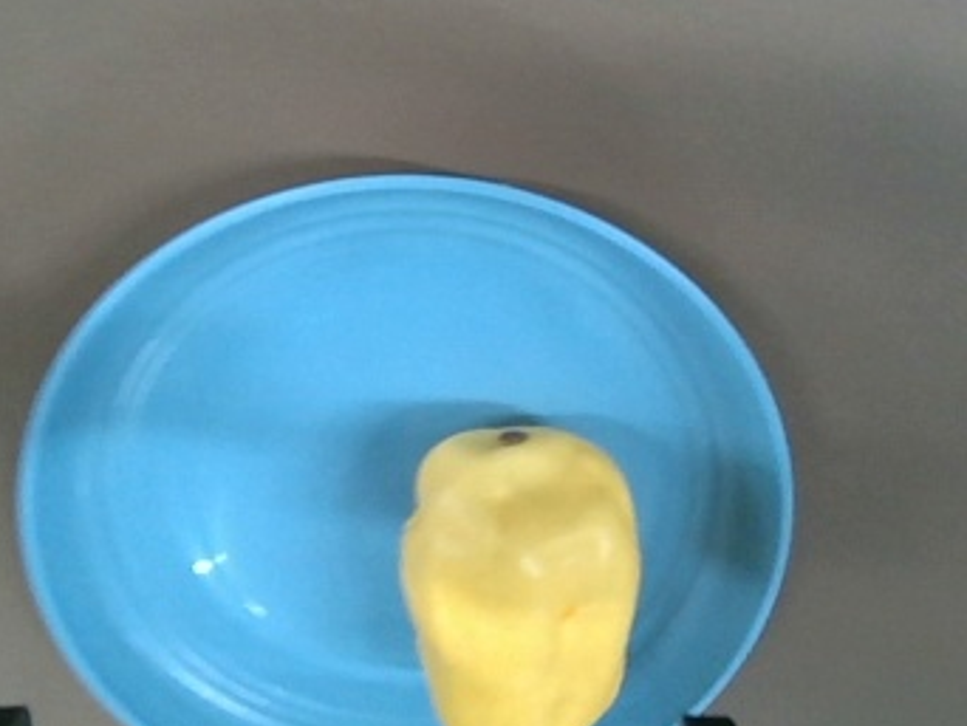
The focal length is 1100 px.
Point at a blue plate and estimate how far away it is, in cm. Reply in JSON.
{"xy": [244, 405], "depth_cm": 28.5}
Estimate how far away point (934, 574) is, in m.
0.316
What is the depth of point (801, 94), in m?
0.260
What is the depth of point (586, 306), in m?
0.273
